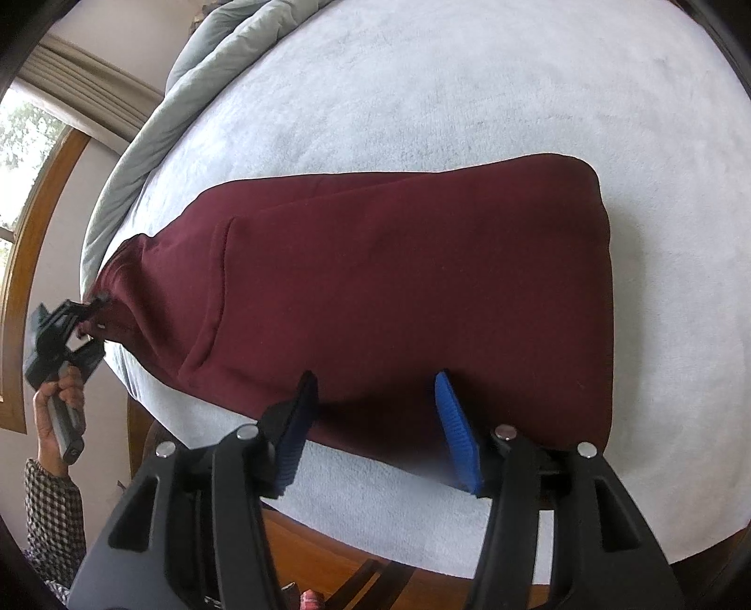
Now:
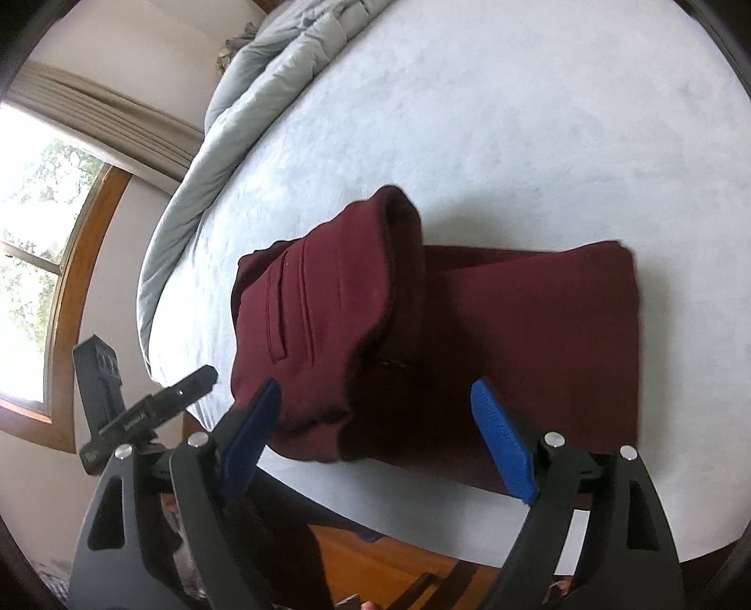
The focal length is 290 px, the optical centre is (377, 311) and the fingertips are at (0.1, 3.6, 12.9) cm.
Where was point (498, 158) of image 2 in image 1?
[441, 98]
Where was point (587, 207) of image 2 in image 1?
[539, 139]
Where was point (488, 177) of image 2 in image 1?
[427, 114]
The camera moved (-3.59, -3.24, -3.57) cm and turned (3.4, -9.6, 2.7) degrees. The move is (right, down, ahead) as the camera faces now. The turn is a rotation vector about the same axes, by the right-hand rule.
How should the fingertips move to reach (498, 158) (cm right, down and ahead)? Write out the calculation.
In image 1: (441, 98)
Lens distortion: too large to triangulate
Depth by eye: about 23.9 cm
Right of the camera: about 11.9 cm
Down from the camera: about -15.2 cm
From the fingertips = (right, down, depth) - fingertips = (11.9, -15.2, 23.9) - (0.1, 3.6, 12.9) = (11.8, -18.8, 11.0) cm
Between the fingers? no
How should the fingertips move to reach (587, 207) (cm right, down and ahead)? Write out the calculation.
In image 1: (539, 139)
Lens distortion: too large to triangulate
Depth by eye: about 17.7 cm
Right of the camera: about 17.0 cm
Down from the camera: about -8.4 cm
From the fingertips = (right, down, depth) - fingertips = (17.0, -8.4, 17.7) - (0.1, 3.6, 12.9) = (16.9, -12.0, 4.8) cm
Between the fingers? no
